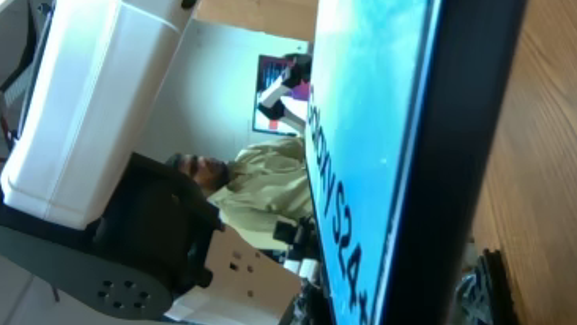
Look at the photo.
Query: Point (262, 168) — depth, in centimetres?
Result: 211.5
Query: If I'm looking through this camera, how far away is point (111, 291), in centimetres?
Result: 35.0
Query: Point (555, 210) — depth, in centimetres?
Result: 46.2
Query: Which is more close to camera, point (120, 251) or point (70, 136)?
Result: point (70, 136)
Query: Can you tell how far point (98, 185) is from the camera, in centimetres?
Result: 31.0
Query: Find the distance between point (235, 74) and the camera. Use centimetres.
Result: 355.4
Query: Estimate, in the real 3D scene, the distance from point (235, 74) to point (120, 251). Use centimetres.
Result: 329.2
